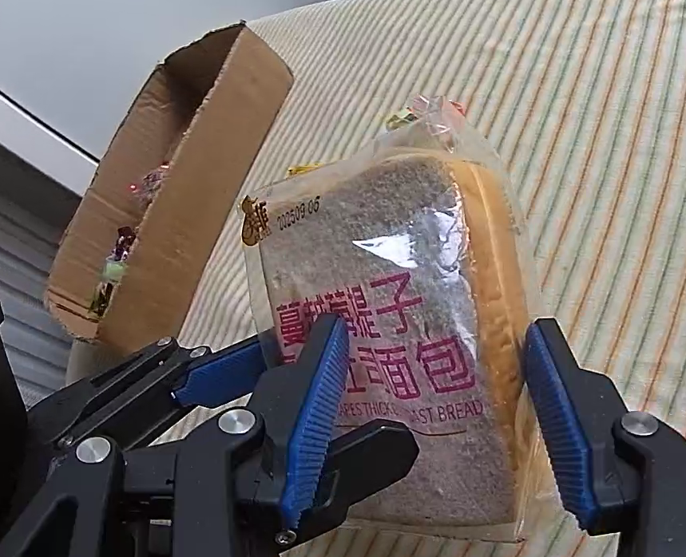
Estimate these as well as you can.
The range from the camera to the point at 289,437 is 84mm.
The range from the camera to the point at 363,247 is 128mm.
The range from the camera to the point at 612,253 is 169mm.
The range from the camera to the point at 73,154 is 437mm.
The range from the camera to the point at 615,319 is 161mm.
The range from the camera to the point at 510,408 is 113mm.
